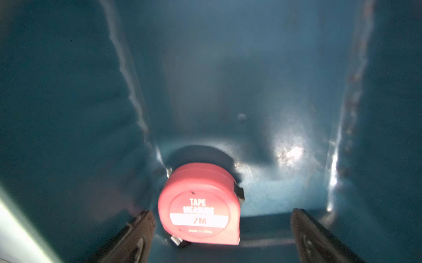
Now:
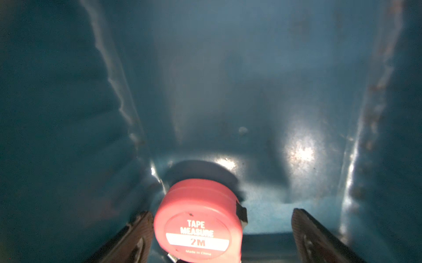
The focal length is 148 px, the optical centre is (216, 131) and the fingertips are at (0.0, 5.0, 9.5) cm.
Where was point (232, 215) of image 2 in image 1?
[230, 192]
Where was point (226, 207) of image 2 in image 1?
[225, 185]
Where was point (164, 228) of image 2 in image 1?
[168, 208]
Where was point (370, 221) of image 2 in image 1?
[355, 198]
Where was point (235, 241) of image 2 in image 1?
[234, 217]
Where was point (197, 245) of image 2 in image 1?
[198, 223]
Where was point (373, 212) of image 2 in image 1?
[357, 190]
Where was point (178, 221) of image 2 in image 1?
[181, 200]
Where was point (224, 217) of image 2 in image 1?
[223, 193]
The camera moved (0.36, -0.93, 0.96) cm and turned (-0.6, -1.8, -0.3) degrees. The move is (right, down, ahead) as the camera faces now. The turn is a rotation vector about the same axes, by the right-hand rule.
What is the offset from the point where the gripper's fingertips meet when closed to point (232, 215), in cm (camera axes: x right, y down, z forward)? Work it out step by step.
In image 1: (230, 192)
Lens distortion: small
Corrected for the turn = (230, 192) rotated by (0.6, 1.8, 0.3) degrees = (234, 190)
Disparity in y = 190 - 215 = -25 px
Pixels from centre = 190 - 131 = 59 px
Depth = (focal length · move down - pixels from centre · move ahead) / disparity = (148 · (-0.93) - 59 · 0.96) / (-25) = (-137.64 - 56.64) / (-25) = -194.28 / (-25) = 7.8 cm
Right of the camera ≈ 0.8 cm
Down from the camera ≈ 4.1 cm
Offset = (right, down, depth) - fingertips = (0.8, 4.1, 7.8) - (0.0, 5.0, 9.5) = (0.8, -0.9, -1.7) cm
Is that point where the fingertips would close? maybe
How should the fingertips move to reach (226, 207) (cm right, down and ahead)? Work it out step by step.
In image 1: (225, 185)
Lens distortion: small
Corrected for the turn = (225, 185) rotated by (0.6, 1.8, 0.3) degrees = (229, 183)
Disparity in y = 183 - 207 = -24 px
Pixels from centre = 183 - 131 = 52 px
Depth = (focal length · move down - pixels from centre · move ahead) / disparity = (148 · (-0.93) - 52 · 0.96) / (-24) = (-137.64 - 49.92) / (-24) = -187.56 / (-24) = 7.8 cm
Right of the camera ≈ 0.5 cm
Down from the camera ≈ 3.8 cm
Offset = (right, down, depth) - fingertips = (0.5, 3.8, 7.8) - (0.0, 5.0, 9.5) = (0.5, -1.2, -1.7) cm
Is that point where the fingertips would close? no
